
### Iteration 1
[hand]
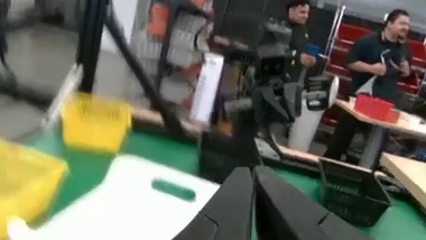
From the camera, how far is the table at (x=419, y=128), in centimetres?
235.6 cm
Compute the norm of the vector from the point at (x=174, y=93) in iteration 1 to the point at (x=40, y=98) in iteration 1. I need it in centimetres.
201.7 cm
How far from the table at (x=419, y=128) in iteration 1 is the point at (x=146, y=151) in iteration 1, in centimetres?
225.0 cm

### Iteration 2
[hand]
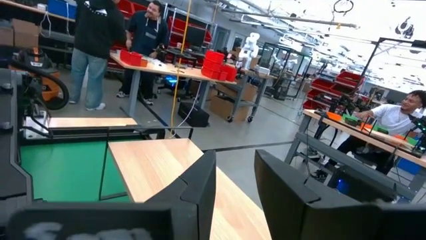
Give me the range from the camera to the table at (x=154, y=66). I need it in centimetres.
253.9 cm
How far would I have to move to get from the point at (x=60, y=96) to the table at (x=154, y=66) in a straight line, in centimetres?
110.7 cm
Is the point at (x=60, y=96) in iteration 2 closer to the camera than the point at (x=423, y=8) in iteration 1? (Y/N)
Y
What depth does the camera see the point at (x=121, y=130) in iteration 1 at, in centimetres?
61.5 cm

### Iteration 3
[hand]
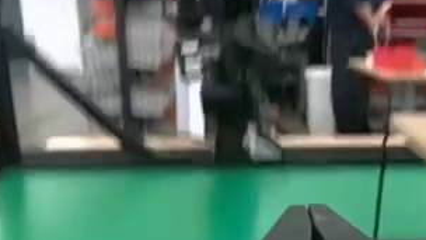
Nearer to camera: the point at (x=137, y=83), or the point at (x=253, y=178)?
the point at (x=253, y=178)
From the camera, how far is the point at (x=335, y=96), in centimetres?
336.5 cm
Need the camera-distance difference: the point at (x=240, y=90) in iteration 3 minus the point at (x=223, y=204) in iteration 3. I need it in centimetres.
10.6 cm
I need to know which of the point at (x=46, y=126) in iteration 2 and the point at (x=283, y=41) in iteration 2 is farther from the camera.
the point at (x=283, y=41) in iteration 2
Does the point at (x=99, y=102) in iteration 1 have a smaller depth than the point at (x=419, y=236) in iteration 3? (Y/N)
N
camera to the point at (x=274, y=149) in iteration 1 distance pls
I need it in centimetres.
78.6 cm
